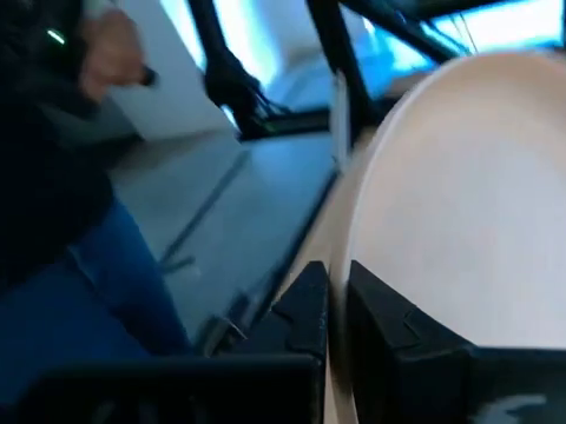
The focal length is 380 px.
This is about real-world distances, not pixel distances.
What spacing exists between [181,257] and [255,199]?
1.745 ft

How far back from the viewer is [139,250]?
814 mm

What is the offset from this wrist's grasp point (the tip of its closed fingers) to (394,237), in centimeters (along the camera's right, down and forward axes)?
(2.5, -1.0, 2.6)

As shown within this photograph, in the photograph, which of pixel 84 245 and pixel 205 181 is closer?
pixel 84 245

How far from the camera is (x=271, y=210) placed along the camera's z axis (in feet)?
6.971

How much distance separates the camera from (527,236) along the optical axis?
0.167 metres

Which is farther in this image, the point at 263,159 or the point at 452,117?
the point at 263,159

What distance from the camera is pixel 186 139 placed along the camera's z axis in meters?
3.457

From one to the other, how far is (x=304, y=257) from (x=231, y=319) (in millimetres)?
127

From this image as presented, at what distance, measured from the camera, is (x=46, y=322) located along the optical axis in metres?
0.638

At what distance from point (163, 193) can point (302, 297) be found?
290.1cm

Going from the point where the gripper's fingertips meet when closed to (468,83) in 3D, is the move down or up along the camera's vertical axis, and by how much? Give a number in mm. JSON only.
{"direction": "up", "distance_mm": 66}

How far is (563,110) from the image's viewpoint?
15.8 cm

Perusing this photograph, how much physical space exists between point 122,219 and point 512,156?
743 millimetres

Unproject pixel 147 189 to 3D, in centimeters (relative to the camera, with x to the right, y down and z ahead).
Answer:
(-105.4, -17.9, 303.5)

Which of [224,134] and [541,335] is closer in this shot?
[541,335]

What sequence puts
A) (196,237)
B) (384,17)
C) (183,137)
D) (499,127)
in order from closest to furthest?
(499,127)
(384,17)
(196,237)
(183,137)

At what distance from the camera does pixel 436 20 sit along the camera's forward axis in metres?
0.813

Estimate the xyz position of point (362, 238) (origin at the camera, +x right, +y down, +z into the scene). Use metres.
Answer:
(0.026, 0.009, 0.124)

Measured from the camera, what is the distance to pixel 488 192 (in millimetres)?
159

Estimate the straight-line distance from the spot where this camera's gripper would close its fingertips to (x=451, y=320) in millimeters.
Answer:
67

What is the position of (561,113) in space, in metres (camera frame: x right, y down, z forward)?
(0.119, -0.042, 0.158)

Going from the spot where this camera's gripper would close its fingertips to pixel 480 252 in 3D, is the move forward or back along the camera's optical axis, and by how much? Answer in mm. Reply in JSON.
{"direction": "forward", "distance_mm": 48}

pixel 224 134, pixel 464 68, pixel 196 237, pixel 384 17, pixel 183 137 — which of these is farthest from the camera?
pixel 183 137

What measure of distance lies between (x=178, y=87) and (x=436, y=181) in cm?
335.4

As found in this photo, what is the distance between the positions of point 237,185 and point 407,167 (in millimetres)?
2369

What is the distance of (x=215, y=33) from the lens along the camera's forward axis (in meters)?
0.688
